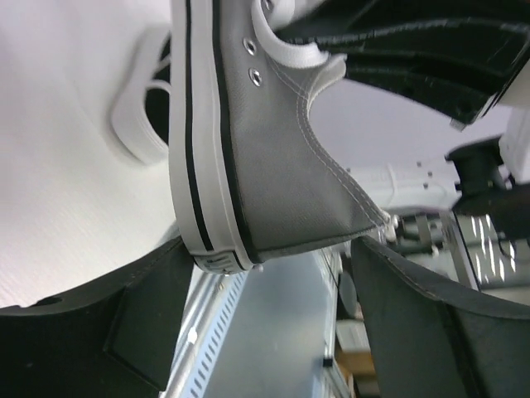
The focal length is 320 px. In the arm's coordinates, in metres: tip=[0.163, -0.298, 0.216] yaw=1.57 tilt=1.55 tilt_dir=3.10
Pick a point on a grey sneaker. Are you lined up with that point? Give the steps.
Grey sneaker: pixel (260, 192)
Going straight down, the gripper lands at: (12, 304)
Gap right in the image ≈ -0.033 m (as if seen from straight overhead; perspective puts the point's pixel right of the landing spot)
Gap up in the image ≈ 0.000 m
Image right, in the arm's axes = (cos(yaw), sin(yaw)) = (cos(1.57), sin(1.57)) = (0.001, 1.000)
Image up, in the arm's axes = (-sin(yaw), cos(yaw)) = (-1.000, 0.001)
Move = gap right × image right + gap up × image up = -0.033 × (0.001, 1.000) + 0.000 × (-1.000, 0.001) = (0.000, -0.033) m
New position = tip + move = (0.163, -0.298) + (0.000, -0.033) = (0.163, -0.331) m
Length of the move = √(0.000² + (-0.033)²) = 0.033 m
Lined up (within 0.02 m)? 0.033 ≥ 0.02, so no
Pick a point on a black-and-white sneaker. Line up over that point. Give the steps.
Black-and-white sneaker: pixel (141, 111)
Going straight down, the gripper lands at: (12, 304)
Gap right in the image ≈ 0.008 m
Gap up in the image ≈ 0.192 m
Image right, in the arm's axes = (cos(yaw), sin(yaw)) = (cos(1.57), sin(1.57)) = (0.001, 1.000)
Image up, in the arm's axes = (-sin(yaw), cos(yaw)) = (-1.000, 0.001)
Move = gap right × image right + gap up × image up = 0.008 × (0.001, 1.000) + 0.192 × (-1.000, 0.001) = (-0.192, 0.008) m
New position = tip + move = (0.163, -0.298) + (-0.192, 0.008) = (-0.029, -0.290) m
Length of the move = √((-0.192)² + 0.008²) = 0.192 m
Lined up before the move (within 0.02 m)? 0.192 ≥ 0.02, so no
